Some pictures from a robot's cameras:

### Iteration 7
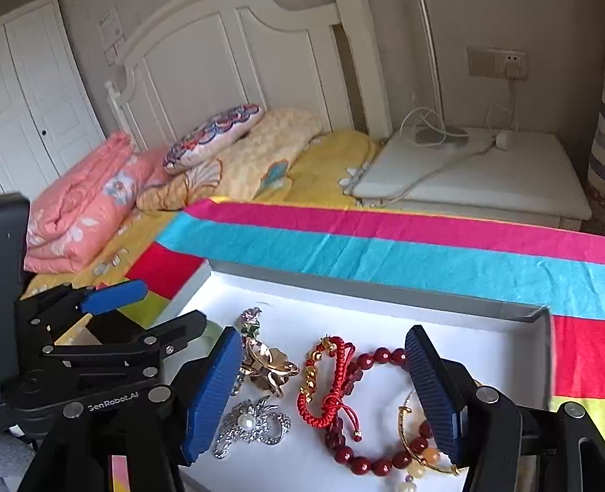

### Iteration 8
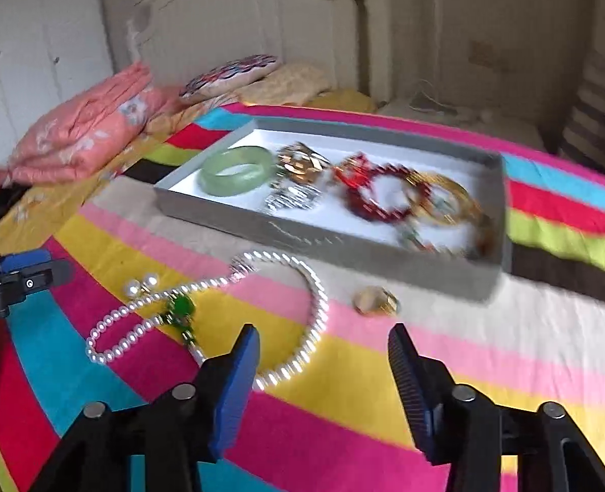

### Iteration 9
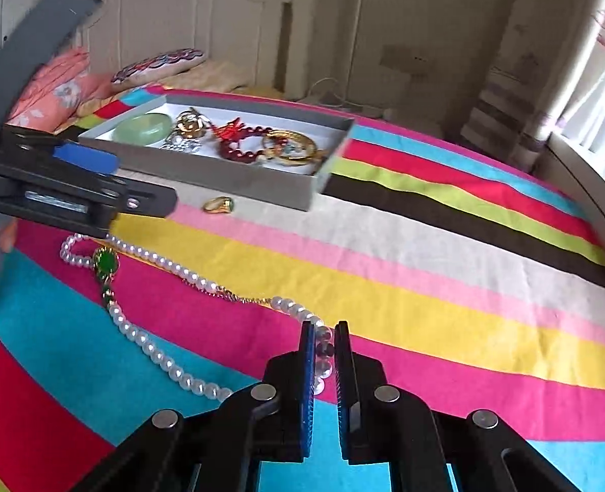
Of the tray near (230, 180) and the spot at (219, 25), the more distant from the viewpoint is the spot at (219, 25).
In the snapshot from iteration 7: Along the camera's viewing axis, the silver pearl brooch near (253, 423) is 0.173 m out.
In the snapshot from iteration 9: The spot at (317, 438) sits 0.121 m from the camera.
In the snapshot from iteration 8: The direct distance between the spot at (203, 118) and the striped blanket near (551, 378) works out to 0.563 m.
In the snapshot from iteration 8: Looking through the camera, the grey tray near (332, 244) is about 0.200 m away.
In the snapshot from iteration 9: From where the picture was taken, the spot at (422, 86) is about 0.964 m away.
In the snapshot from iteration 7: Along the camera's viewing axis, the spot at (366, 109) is 0.893 m out.
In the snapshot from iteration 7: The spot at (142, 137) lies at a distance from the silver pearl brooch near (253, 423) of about 1.830 m.
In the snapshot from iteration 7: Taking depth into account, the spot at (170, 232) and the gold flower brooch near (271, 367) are 0.295 m apart.
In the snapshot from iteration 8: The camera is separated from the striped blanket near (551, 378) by 0.124 m.
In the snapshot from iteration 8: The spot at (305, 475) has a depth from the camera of 0.116 m.
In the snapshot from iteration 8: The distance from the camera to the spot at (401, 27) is 0.840 m.
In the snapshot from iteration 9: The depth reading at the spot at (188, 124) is 0.344 m.
